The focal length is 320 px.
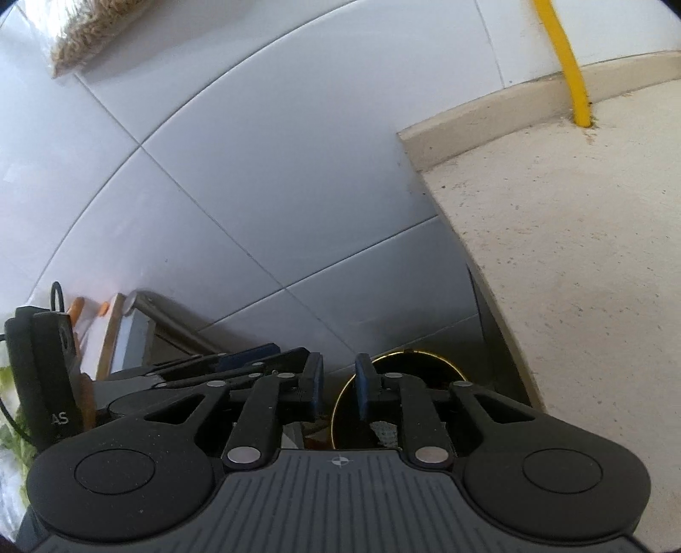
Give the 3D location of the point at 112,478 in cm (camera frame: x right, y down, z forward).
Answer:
(-4.3, 3.6, 3.9)

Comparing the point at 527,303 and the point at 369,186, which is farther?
the point at 369,186

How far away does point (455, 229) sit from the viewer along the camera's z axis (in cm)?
23.3

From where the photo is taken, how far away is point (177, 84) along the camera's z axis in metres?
0.199

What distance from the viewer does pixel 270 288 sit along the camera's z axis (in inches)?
16.20

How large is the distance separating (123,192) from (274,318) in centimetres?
27.8

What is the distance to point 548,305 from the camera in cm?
16.4

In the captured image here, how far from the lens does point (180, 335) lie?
42.6 centimetres

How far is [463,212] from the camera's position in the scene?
23.6cm

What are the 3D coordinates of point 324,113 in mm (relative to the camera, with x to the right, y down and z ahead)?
(-15, -157, 248)

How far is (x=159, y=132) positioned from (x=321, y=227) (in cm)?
20.4

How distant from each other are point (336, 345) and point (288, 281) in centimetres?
17.7

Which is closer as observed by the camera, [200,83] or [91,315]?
[200,83]

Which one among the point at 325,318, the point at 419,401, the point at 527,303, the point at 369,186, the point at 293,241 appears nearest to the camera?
the point at 419,401

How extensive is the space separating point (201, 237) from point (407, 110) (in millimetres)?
258

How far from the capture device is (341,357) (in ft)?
1.862

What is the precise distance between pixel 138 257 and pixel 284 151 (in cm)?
22.9

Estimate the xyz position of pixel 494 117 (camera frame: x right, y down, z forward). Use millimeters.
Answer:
(149, -167, 244)

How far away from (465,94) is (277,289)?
326mm

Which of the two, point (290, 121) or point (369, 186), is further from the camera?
point (369, 186)

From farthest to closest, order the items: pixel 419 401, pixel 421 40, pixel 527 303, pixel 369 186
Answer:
pixel 369 186
pixel 421 40
pixel 527 303
pixel 419 401

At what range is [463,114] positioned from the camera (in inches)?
9.63

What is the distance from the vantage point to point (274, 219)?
0.332 meters
